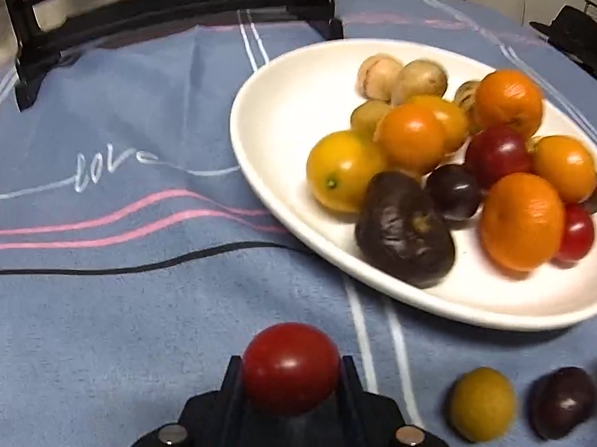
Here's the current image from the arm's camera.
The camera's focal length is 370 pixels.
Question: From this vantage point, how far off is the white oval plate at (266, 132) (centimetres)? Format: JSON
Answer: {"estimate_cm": 19}

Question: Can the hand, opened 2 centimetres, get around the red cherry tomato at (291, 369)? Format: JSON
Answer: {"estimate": false}

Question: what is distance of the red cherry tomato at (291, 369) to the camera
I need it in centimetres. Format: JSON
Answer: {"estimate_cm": 10}

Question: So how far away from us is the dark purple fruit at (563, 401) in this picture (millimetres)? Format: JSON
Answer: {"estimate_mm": 106}

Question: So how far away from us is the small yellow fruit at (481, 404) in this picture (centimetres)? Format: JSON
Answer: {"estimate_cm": 11}

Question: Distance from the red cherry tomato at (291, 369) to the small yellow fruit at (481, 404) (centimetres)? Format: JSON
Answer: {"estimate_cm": 7}

